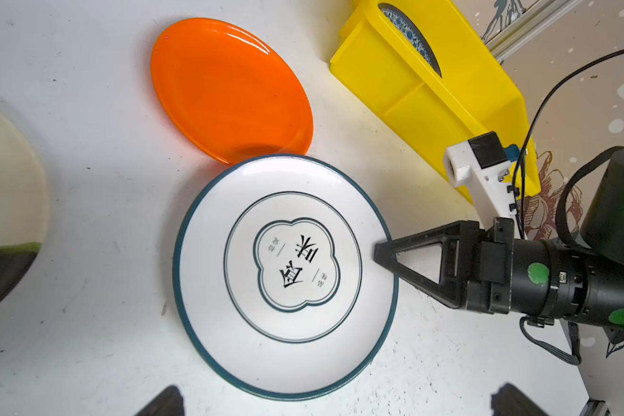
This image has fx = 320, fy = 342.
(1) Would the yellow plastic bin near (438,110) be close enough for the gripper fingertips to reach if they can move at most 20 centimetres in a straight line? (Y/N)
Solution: N
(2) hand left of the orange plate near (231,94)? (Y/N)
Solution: N
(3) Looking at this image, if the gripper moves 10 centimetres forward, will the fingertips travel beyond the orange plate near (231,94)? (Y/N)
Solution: N
